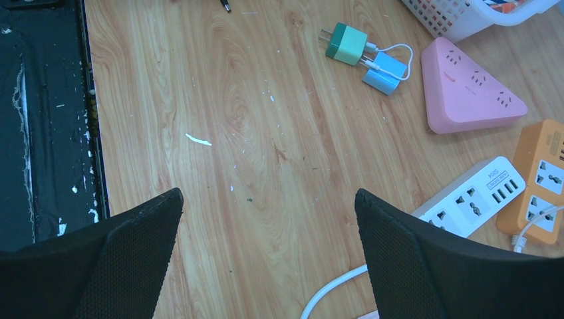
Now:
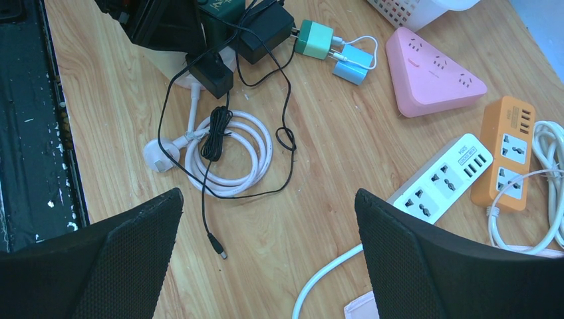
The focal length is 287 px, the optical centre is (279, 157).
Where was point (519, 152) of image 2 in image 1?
[556, 181]
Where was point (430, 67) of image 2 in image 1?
[467, 82]
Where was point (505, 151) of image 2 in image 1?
[540, 178]
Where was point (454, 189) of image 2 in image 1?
[479, 214]
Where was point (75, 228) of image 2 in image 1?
[96, 215]
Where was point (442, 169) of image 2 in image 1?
[469, 192]
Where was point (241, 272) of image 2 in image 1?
[251, 276]
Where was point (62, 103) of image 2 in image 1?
[92, 90]
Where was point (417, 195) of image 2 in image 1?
[439, 216]
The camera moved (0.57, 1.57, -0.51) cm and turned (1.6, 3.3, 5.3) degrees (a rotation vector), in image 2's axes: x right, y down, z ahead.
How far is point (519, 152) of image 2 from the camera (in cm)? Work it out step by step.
Match in image 1: (556, 181)
Lens distortion: small
Corrected for the turn = (556, 181) rotated by (-1.6, -3.3, -5.3) degrees = (527, 164)
Disparity in y = 164 - 152 = 12 px
Pixels from centre = 164 - 157 = 7 px
Depth = (focal length * move down - pixels from centre * move ahead) / disparity = (287 * 1.57 - 7 * (-0.51)) / 12 = (450.59 - (-3.57)) / 12 = 454.16 / 12 = 37.8 cm
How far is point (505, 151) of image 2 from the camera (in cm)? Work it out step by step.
Match in image 1: (540, 178)
Lens distortion: small
Corrected for the turn = (540, 178) rotated by (-1.6, -3.3, -5.3) degrees = (513, 163)
Disparity in y = 163 - 151 = 12 px
Pixels from centre = 163 - 157 = 6 px
Depth = (focal length * move down - pixels from centre * move ahead) / disparity = (287 * 1.57 - 6 * (-0.51)) / 12 = (450.59 - (-3.06)) / 12 = 453.65 / 12 = 37.8 cm
